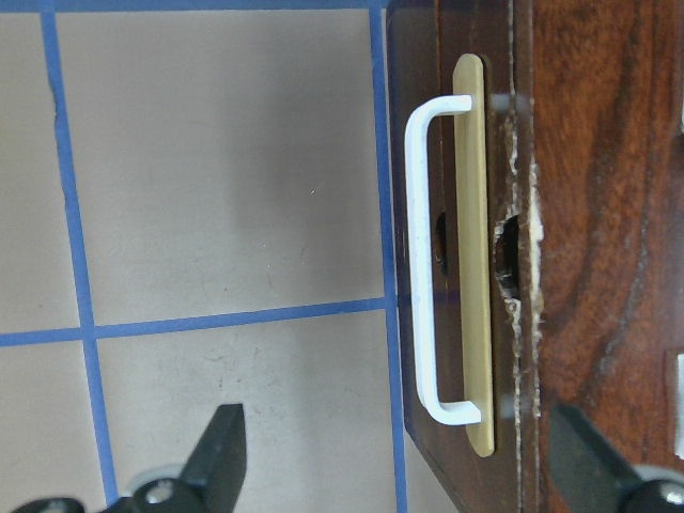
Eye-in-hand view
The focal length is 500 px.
Give a pixel on a white handle, and its distance along the optical axis in cm.
(423, 258), 25.1cm
Give me the range from the camera to point (656, 273). [cm] Reply in plain English.
Looks like 22.3cm.
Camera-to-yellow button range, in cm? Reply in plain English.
No yellow button in view, so I can't say.
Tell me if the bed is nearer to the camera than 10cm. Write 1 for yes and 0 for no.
I don't see any bed in this image.
